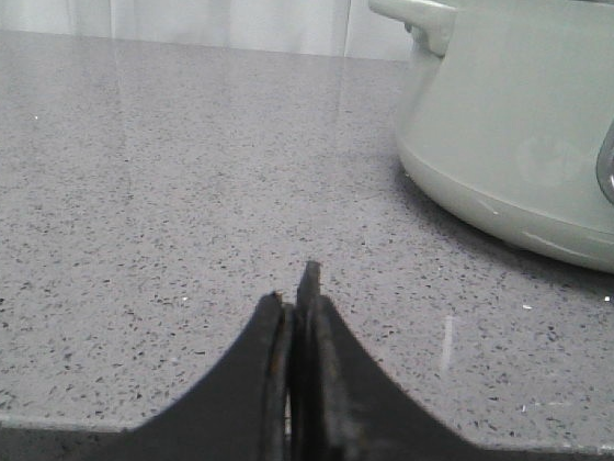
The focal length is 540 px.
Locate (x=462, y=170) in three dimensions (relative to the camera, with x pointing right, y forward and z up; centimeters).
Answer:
(8.2, 28.3, 3.2)

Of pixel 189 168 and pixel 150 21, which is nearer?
pixel 189 168

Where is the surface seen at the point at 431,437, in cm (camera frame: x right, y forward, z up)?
(1.5, 6.7, -2.5)

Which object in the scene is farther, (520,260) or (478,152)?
(520,260)

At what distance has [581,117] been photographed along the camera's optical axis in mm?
237

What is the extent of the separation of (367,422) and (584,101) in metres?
0.215

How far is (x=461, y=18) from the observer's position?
0.269 m

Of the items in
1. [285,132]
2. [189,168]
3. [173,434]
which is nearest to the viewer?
[173,434]

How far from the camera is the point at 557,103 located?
0.241 m

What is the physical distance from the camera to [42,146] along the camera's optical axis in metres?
0.387

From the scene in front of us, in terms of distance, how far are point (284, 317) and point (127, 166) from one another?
0.283 meters

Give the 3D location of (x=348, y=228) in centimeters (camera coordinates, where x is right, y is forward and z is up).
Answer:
(2.4, 31.2, 0.1)

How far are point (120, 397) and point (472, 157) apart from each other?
0.198m

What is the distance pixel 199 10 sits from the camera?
723 mm

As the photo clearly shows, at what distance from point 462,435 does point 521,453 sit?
0.065 feet

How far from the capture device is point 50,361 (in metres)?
0.205

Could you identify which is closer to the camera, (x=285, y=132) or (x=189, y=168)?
(x=189, y=168)

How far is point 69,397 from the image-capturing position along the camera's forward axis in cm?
19.1

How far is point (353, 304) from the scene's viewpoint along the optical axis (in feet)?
0.818

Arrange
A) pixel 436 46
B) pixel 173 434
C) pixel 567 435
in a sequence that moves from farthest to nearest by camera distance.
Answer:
pixel 436 46 → pixel 567 435 → pixel 173 434

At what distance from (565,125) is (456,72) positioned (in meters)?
0.063

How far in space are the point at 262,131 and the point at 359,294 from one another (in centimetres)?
23.3

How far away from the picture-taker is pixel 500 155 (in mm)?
265
